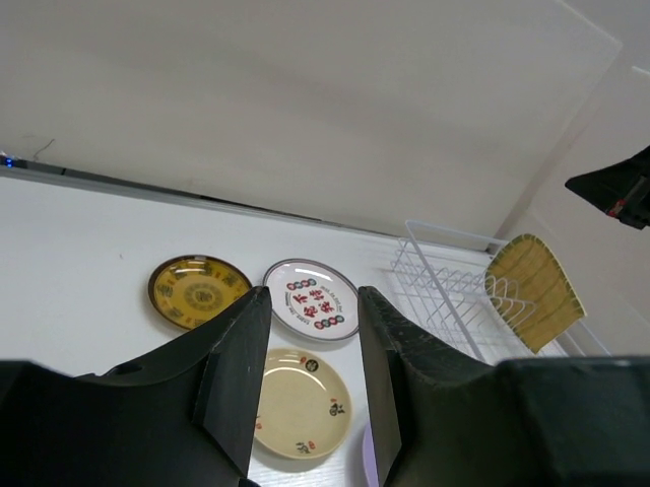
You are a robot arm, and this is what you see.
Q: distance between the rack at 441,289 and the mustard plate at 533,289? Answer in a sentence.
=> distance from the rack at 441,289 to the mustard plate at 533,289 is roughly 7.7 in
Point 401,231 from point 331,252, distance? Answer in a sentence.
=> The distance of point 401,231 from point 331,252 is about 10.5 in.
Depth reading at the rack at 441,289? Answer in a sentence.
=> By my estimate, the rack at 441,289 is 28.0 in from the camera.
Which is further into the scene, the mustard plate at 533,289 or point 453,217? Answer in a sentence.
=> Of the mustard plate at 533,289 and point 453,217, the more distant from the viewpoint is point 453,217.
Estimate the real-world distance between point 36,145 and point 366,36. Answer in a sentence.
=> Taking depth into account, point 36,145 and point 366,36 are 22.3 in apart.
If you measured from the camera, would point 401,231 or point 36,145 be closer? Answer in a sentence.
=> Looking at point 401,231 and point 36,145, the camera sits closer to point 36,145.
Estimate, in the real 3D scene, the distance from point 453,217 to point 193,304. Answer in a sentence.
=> Point 453,217 and point 193,304 sit about 27.3 in from each other.
